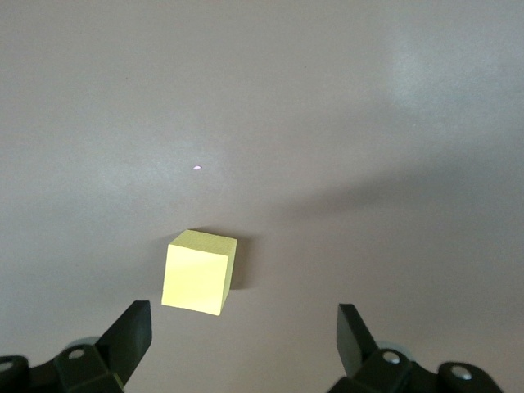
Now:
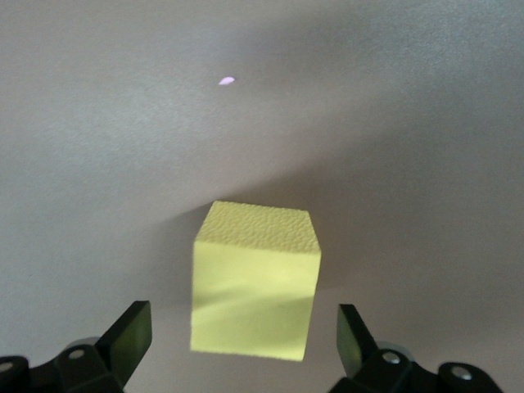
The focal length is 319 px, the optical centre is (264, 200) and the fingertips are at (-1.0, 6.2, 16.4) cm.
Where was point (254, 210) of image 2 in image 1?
[206, 235]
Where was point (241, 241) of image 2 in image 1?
[191, 247]
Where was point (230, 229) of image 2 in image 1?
[188, 242]
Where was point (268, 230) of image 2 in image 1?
[208, 244]
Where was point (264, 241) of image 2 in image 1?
[203, 249]
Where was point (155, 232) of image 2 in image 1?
[151, 244]
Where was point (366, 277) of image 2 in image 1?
[273, 282]
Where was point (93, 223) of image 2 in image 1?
[118, 237]
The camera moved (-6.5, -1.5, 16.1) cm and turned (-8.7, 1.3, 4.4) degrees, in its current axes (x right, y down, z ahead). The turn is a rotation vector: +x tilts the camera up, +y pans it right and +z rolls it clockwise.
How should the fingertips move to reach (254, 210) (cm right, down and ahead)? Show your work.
In image 1: (206, 235)
Lens distortion: small
With the camera's turn undone = (206, 235) rotated by (8.7, -1.3, -4.4) degrees = (200, 191)
Disparity in x = 200 − 254 = -54 px
Pixels from centre = 200 − 264 = -64 px
Depth = (focal length × move right − pixels from centre × move ahead) / disparity = (319 × (-6.5) − (-64) × 16.1) / (-54) = (-2073.5 − (-1030.4)) / (-54) = -1043.1 / (-54) = 19.3 cm
Right of the camera = (x − centre x) × depth / focal length = (254 − 264) × 19.3 / 319 = -0.6 cm
Down from the camera = (y − centre y) × depth / focal length = (210 − 200) × 19.3 / 319 = 0.6 cm
Offset = (right, down, depth) − fingertips = (-0.6, 0.6, 19.3) − (-1.0, 6.2, 16.4) = (0.4, -5.6, 2.9) cm
Between the fingers? no
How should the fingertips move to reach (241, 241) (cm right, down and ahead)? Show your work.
In image 1: (191, 247)
Lens distortion: small
With the camera's turn undone = (191, 247) rotated by (8.7, -1.3, -4.4) degrees = (186, 204)
Disparity in x = 186 − 241 = -55 px
Pixels from centre = 186 − 264 = -78 px
Depth = (focal length × move right − pixels from centre × move ahead) / disparity = (319 × (-6.5) − (-78) × 16.1) / (-55) = (-2073.5 − (-1255.8)) / (-55) = -817.7 / (-55) = 14.9 cm
Right of the camera = (x − centre x) × depth / focal length = (241 − 264) × 14.9 / 319 = -1.1 cm
Down from the camera = (y − centre y) × depth / focal length = (241 − 200) × 14.9 / 319 = 1.9 cm
Offset = (right, down, depth) − fingertips = (-1.1, 1.9, 14.9) − (-1.0, 6.2, 16.4) = (-0.1, -4.3, -1.5) cm
Between the fingers? no
